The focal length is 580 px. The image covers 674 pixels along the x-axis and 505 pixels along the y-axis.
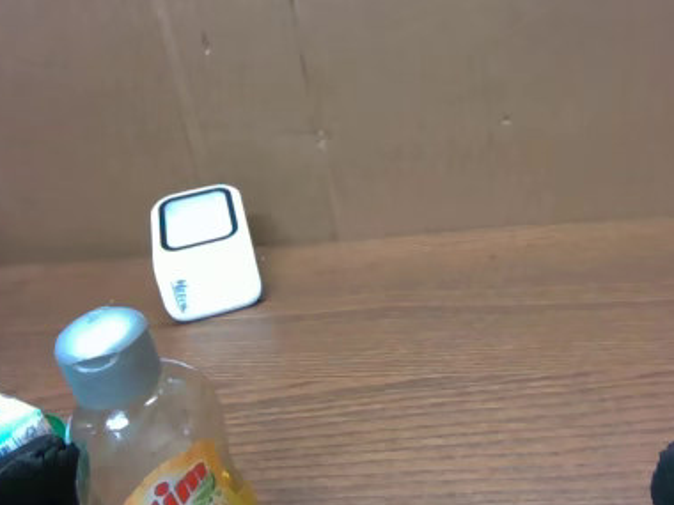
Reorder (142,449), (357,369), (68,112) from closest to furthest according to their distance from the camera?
(142,449)
(357,369)
(68,112)

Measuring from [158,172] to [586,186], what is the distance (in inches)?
18.56

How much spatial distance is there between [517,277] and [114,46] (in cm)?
47.6

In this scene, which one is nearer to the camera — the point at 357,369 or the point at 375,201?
the point at 357,369

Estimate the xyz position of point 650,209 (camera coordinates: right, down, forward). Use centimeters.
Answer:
(32.2, -4.4, 56.7)

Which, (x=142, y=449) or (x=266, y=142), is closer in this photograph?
(x=142, y=449)

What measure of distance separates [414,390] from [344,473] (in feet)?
0.27

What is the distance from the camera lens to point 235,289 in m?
0.54

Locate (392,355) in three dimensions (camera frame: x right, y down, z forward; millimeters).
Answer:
(43, 78, 435)

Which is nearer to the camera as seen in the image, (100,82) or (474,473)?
(474,473)

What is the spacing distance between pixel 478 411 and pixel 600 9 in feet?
1.25

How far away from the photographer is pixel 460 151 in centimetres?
58.7

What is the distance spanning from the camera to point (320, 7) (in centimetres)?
55.8

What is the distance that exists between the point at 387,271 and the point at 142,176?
1.043 ft

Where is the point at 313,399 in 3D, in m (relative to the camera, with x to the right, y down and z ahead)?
(-0.016, 0.104, 0.407)

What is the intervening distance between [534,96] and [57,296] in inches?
21.58

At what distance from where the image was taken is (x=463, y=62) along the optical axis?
21.60 inches

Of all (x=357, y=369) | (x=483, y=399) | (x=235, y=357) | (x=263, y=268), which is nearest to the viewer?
(x=483, y=399)

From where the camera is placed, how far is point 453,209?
24.24 inches

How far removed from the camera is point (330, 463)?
1.143 feet

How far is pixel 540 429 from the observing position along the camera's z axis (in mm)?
338

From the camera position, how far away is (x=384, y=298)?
1.698ft

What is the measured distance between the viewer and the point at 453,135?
58.2cm
